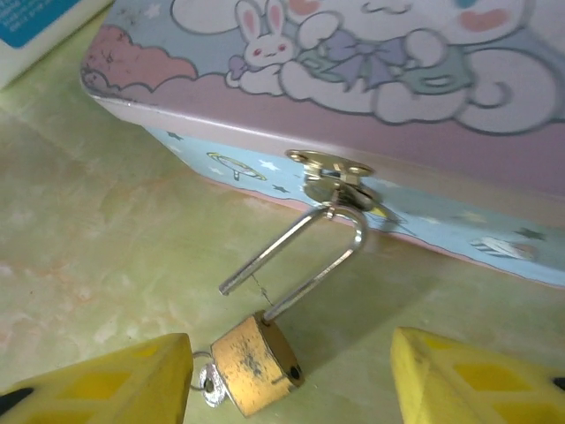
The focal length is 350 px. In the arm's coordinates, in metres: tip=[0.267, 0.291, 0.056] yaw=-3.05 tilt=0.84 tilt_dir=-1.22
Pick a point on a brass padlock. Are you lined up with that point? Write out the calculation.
Brass padlock: at (257, 364)
Going straight down, the gripper lands at: (323, 345)
Offset right in the image ≈ -0.021 m
Offset up in the image ≈ -0.006 m
Image right, in the arm's axes = (cos(yaw), sin(yaw)) = (cos(-3.05), sin(-3.05)) = (-0.996, -0.091)
Image up, in the arm's axes = (-sin(yaw), cos(yaw)) = (0.091, -0.996)
Move = offset right × image right + offset up × image up = -0.021 × (-0.996, -0.091) + (-0.006) × (0.091, -0.996) = (0.020, 0.008) m
Target = tip + move = (0.267, 0.291) + (0.020, 0.008) = (0.287, 0.299) m
Length of the move = √(0.020² + 0.008²) = 0.022 m
Lined up (within 0.02 m)? 0.022 ≥ 0.02, so no
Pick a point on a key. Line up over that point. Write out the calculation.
Key: at (210, 382)
Going straight down, the gripper lands at: (323, 345)
Offset right in the image ≈ -0.047 m
Offset up in the image ≈ -0.014 m
Image right, in the arm's axes = (cos(yaw), sin(yaw)) = (cos(-3.05), sin(-3.05)) = (-0.996, -0.091)
Image up, in the arm's axes = (-sin(yaw), cos(yaw)) = (0.091, -0.996)
Move = offset right × image right + offset up × image up = -0.047 × (-0.996, -0.091) + (-0.014) × (0.091, -0.996) = (0.046, 0.018) m
Target = tip + move = (0.267, 0.291) + (0.046, 0.018) = (0.313, 0.309) m
Length of the move = √(0.046² + 0.018²) = 0.049 m
Lined up before the move (within 0.02 m)? 0.049 ≥ 0.02, so no
